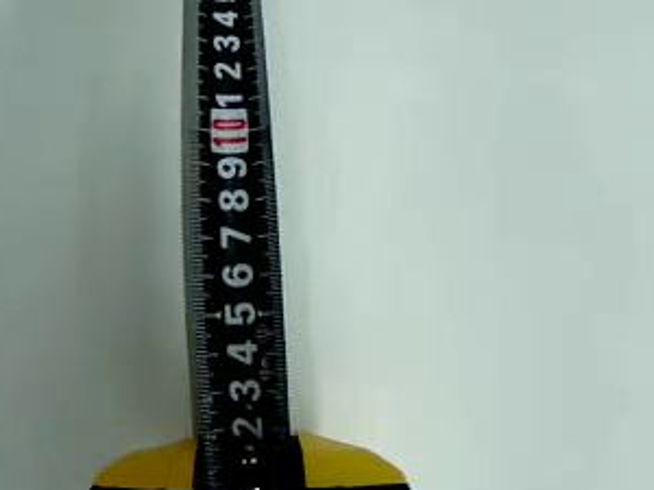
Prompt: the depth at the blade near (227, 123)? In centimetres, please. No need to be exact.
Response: 12 cm.

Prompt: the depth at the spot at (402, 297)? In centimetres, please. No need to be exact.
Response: 14 cm.

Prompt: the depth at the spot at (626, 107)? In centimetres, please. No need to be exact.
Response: 16 cm.

